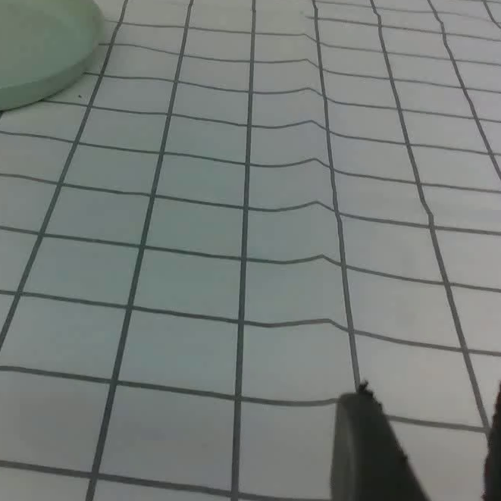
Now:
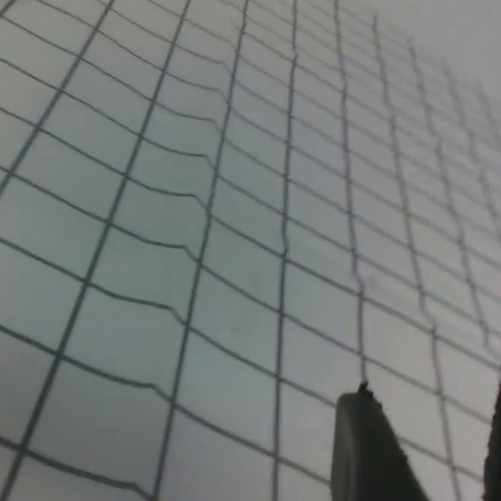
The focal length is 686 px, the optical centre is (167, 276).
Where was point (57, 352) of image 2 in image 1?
[236, 396]
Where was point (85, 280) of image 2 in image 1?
[239, 320]
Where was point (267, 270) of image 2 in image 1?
[418, 245]
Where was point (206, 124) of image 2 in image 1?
[307, 126]
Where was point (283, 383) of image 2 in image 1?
[472, 353]
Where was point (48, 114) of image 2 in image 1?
[157, 179]
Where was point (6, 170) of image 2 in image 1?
[136, 246]
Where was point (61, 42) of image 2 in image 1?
[149, 107]
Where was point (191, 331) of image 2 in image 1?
[356, 334]
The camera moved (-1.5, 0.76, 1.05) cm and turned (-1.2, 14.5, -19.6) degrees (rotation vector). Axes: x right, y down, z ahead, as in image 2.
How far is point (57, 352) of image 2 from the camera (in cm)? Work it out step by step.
Match in image 1: (236, 396)
Lens distortion: small
With the camera's turn undone = (236, 396) rotated by (1.2, -14.5, 19.6) degrees = (22, 370)
Shift in x = 22 - 57 = -35 px
Pixels from centre = 22 - 167 = -145 px
Depth = (focal length × move right - pixels from centre × move ahead) / shift = (686 × (-1.5) - (-145) × 1.05) / (-35) = (-1029 - (-152.25)) / (-35) = -876.75 / (-35) = 25.1 cm
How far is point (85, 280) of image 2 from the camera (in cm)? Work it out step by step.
Match in image 1: (239, 320)
Lens distortion: small
With the camera's turn undone = (239, 320) rotated by (1.2, -14.5, 19.6) degrees = (51, 298)
Shift in x = 51 - 85 = -34 px
Pixels from centre = 51 - 167 = -116 px
Depth = (focal length × move right - pixels from centre × move ahead) / shift = (686 × (-1.5) - (-116) × 1.05) / (-34) = (-1029 - (-121.8)) / (-34) = -907.2 / (-34) = 26.7 cm
